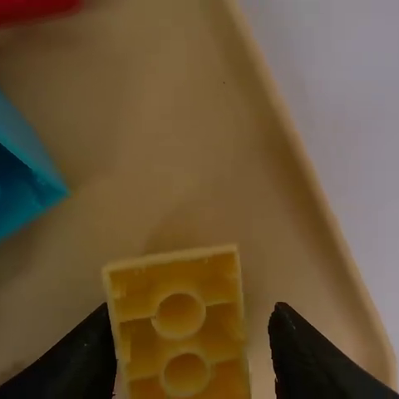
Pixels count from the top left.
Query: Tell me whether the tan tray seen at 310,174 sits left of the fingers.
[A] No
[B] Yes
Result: A
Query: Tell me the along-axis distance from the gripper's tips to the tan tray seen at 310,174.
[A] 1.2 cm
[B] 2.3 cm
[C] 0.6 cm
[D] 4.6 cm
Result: B
